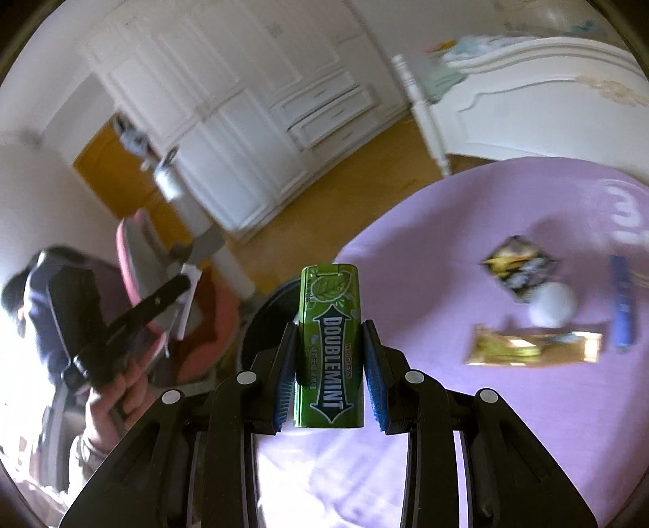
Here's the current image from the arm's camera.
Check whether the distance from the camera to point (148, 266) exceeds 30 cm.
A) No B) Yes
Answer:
B
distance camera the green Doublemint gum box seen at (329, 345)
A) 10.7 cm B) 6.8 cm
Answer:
A
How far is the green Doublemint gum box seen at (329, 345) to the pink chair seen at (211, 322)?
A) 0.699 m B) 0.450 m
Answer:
A
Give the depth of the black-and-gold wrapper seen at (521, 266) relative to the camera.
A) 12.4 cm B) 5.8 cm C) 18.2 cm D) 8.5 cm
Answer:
C
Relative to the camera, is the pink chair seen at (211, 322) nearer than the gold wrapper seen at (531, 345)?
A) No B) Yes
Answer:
A
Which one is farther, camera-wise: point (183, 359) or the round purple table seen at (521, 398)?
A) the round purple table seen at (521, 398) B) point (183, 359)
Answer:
B
